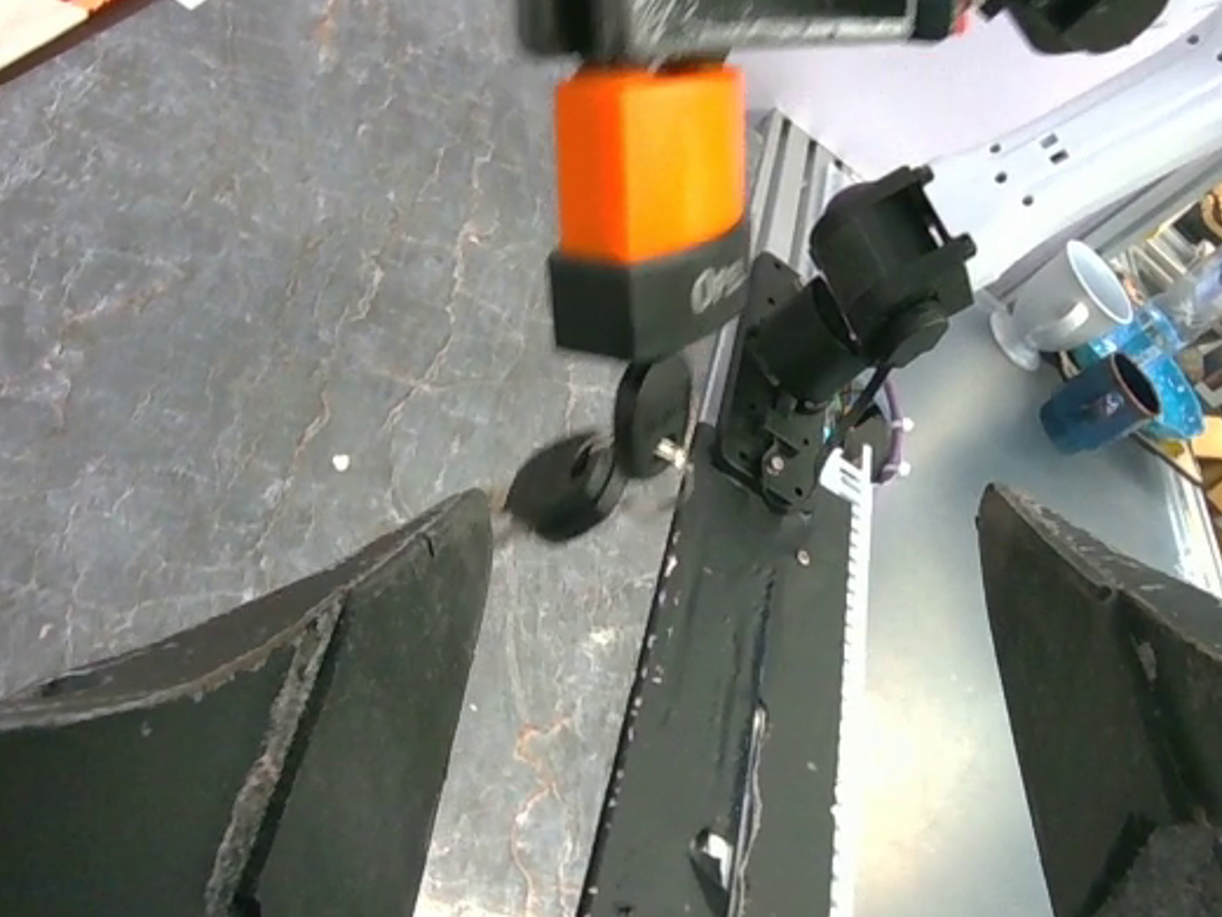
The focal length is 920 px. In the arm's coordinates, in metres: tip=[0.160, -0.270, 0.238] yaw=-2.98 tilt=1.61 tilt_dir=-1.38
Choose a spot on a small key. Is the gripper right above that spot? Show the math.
Small key: at (655, 392)
Spot straight below the gripper: (316, 852)
Gap right in the image ~ -0.015 m, ignoring height (the point only appears right of the landing spot because of the viewpoint)
Gap up in the image ~ 0.020 m
Image right, in the arm's axes = (cos(yaw), sin(yaw)) = (cos(-2.98), sin(-2.98)) = (-0.987, -0.161)
Image up, in the arm's axes = (-sin(yaw), cos(yaw)) = (0.161, -0.987)
Move = gap right * image right + gap up * image up = -0.015 * (-0.987, -0.161) + 0.020 * (0.161, -0.987) = (0.018, -0.017) m
New position = tip + move = (0.160, -0.270) + (0.018, -0.017) = (0.178, -0.287) m
Distance to move = sqrt(0.018**2 + (-0.017)**2) = 0.025 m
Lined up (within 0.02 m)? 0.025 >= 0.02, so no
